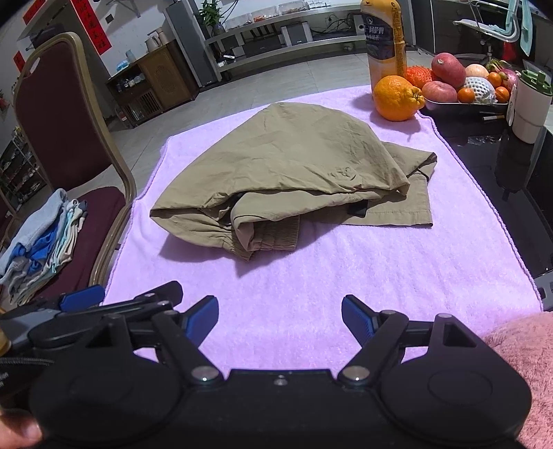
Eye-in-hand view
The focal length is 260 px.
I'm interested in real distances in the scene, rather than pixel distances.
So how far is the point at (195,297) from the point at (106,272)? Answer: About 28.2 cm.
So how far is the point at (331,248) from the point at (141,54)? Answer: About 276.8 cm.
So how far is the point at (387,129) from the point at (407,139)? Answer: About 5.0 cm.
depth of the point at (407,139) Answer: About 41.1 cm.
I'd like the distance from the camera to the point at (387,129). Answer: About 44.1 cm.
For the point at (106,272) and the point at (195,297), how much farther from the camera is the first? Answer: About 11.6 cm.
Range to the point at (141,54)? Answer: About 177.3 cm.
